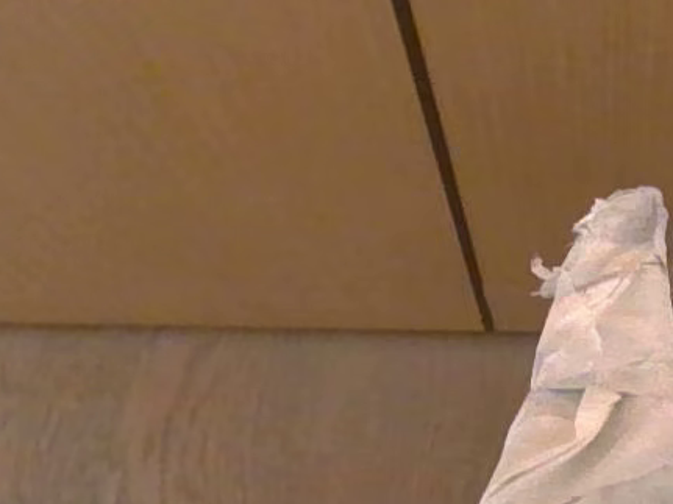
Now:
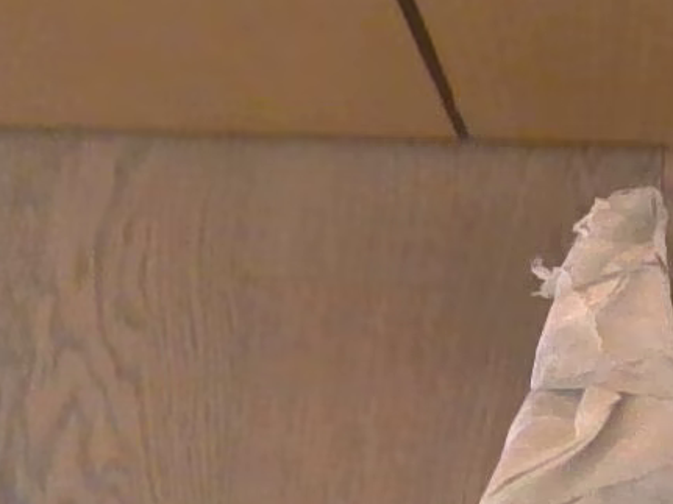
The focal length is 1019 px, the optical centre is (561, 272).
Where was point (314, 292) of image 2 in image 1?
[355, 466]
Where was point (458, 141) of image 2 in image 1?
[485, 334]
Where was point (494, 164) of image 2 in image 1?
[515, 354]
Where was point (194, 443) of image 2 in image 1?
out of view
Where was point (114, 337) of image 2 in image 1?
out of view
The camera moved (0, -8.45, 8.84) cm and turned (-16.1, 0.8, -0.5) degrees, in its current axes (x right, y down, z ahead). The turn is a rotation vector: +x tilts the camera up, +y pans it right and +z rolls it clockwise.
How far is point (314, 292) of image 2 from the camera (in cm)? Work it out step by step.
Match in image 1: (355, 466)
Lens distortion: small
With the camera's turn undone = (355, 466) rotated by (16.1, -0.8, 0.5) degrees = (342, 175)
Shift in y = 175 - 292 = -117 px
Pixels from centre = 175 - 272 = -97 px
Depth = (focal length · move down - pixels from centre · move ahead) / shift = (1019 · (-8.45) - (-97) · 8.84) / (-117) = (-8610.55 - (-857.48)) / (-117) = -7753.07 / (-117) = 66.3 cm
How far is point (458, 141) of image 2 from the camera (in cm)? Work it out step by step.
Match in image 1: (485, 334)
Lens distortion: small
With the camera's turn undone = (485, 334) rotated by (16.1, -0.8, 0.5) degrees = (469, 43)
Shift in y = 43 - 141 = -98 px
Pixels from centre = 43 - 272 = -229 px
Depth = (focal length · move down - pixels from centre · move ahead) / shift = (1019 · (-8.45) - (-229) · 8.84) / (-98) = (-8610.55 - (-2024.36)) / (-98) = -6586.19 / (-98) = 67.2 cm
